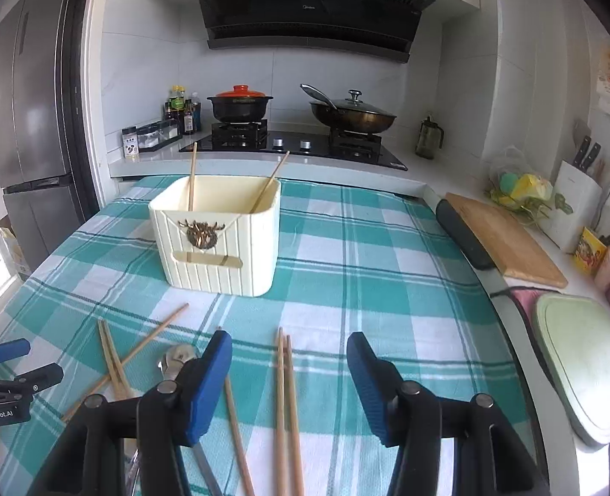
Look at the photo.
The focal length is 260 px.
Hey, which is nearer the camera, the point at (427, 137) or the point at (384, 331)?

the point at (384, 331)

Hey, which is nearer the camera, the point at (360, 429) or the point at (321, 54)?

the point at (360, 429)

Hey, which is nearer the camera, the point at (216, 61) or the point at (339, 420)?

the point at (339, 420)

